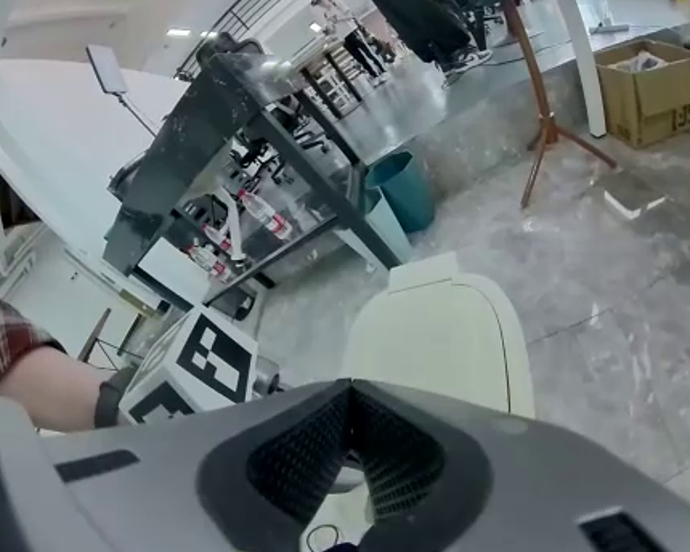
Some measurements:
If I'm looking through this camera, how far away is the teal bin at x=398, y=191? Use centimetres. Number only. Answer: 86.1
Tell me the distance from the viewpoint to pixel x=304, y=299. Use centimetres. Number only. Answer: 128.7
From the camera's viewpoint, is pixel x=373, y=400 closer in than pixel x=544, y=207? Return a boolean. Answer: True
